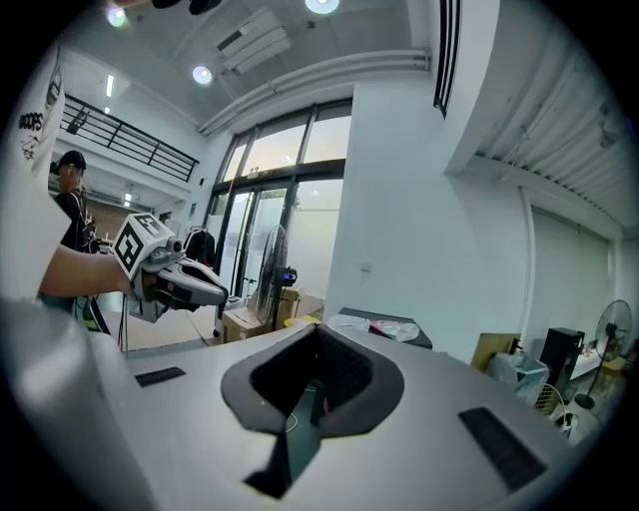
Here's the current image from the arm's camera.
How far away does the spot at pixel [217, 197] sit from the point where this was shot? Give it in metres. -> approximately 3.227 m
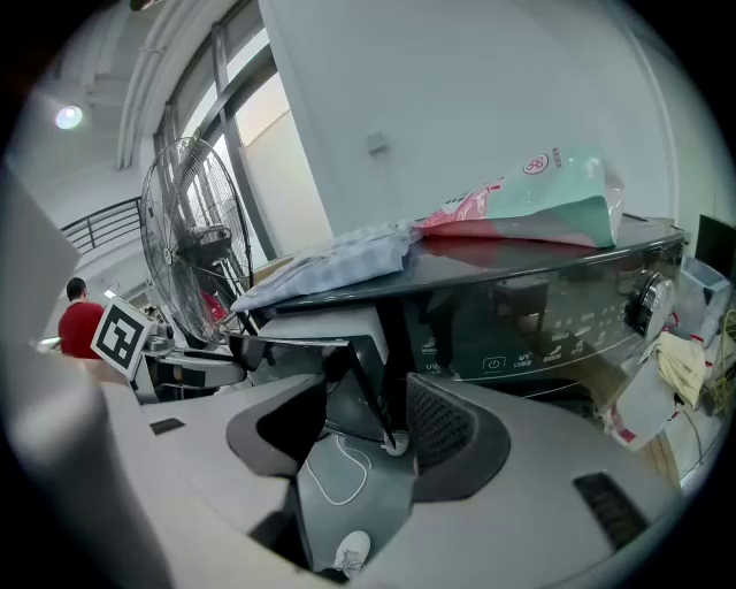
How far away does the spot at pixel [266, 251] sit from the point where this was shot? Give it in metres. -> approximately 1.624 m
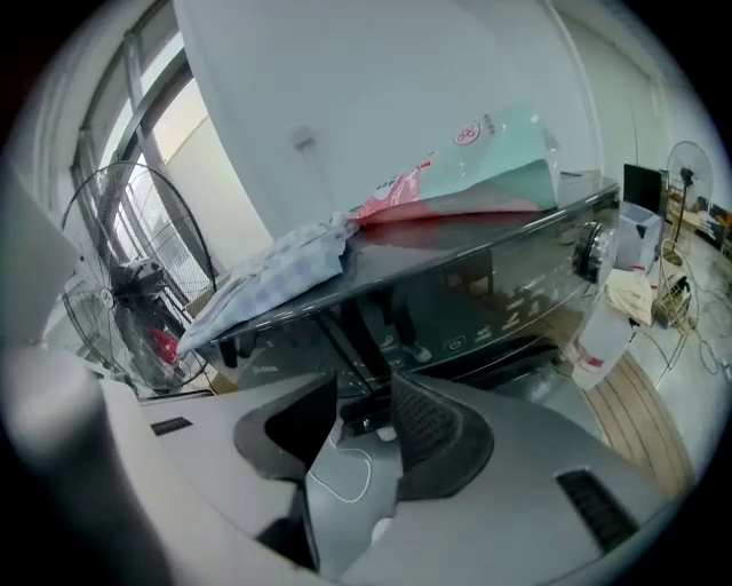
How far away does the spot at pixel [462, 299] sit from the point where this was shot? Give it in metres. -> approximately 0.110 m
